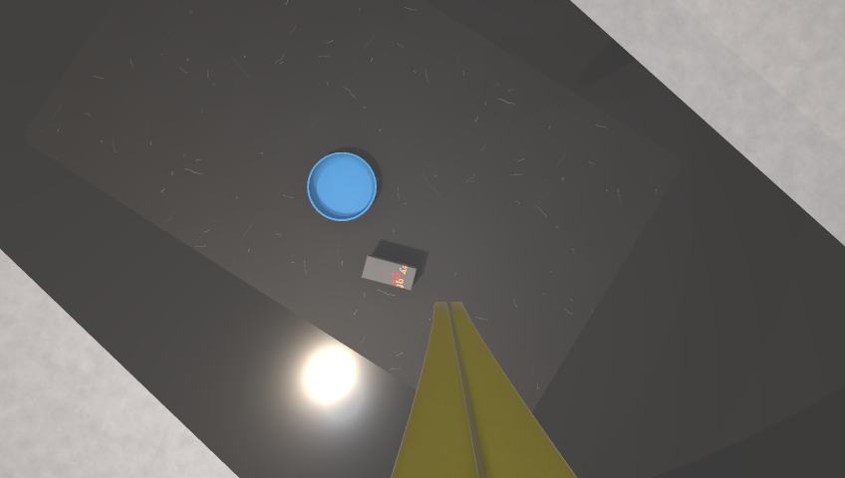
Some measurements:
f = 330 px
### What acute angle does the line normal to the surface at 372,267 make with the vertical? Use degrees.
Approximately 0 deg.

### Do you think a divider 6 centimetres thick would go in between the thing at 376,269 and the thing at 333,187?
No.

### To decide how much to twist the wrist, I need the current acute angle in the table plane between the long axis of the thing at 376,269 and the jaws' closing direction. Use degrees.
Approximately 16 deg.

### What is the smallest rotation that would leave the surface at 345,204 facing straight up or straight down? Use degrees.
Approximately 0 deg.

